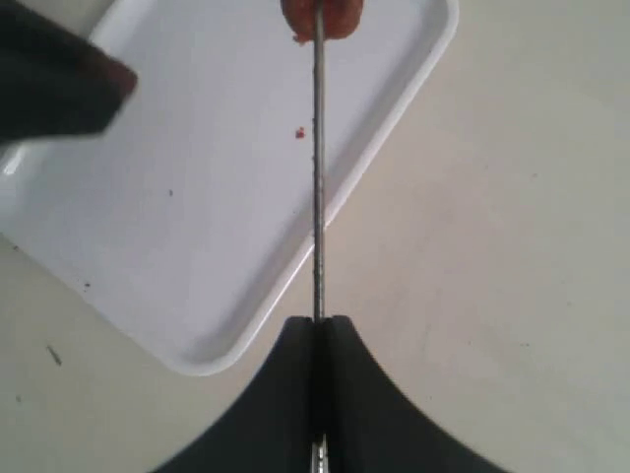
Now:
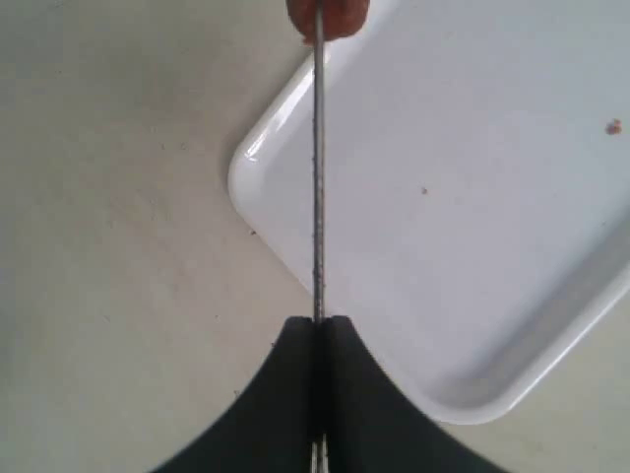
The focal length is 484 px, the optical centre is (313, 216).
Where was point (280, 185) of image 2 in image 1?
[38, 197]
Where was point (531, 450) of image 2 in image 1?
hidden
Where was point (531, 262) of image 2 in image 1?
[251, 238]
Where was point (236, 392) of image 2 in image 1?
[14, 397]
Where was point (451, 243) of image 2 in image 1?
[193, 231]
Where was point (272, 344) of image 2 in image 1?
[45, 345]
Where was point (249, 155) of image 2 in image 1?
[4, 170]
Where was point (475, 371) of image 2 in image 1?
[217, 331]
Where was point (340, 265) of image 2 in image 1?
[102, 263]
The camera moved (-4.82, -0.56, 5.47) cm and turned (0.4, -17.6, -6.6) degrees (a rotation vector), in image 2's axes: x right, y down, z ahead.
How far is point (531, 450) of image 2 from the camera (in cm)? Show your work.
In image 1: hidden, so can't triangulate
Depth by eye ≈ 20.1 cm
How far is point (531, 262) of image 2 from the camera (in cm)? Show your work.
In image 1: (251, 238)
Lens distortion: small
Corrected for the turn = (251, 238) rotated by (-0.4, 17.6, 6.6) degrees = (398, 243)
Disparity in x = 398 - 531 = -133 px
Pixels from centre = 398 - 313 = 85 px
Depth = (focal length · move right - pixels from centre · move ahead) / disparity = (484 · (-4.82) - 85 · 5.47) / (-133) = (-2332.88 - 464.95) / (-133) = -2797.83 / (-133) = 21.0 cm
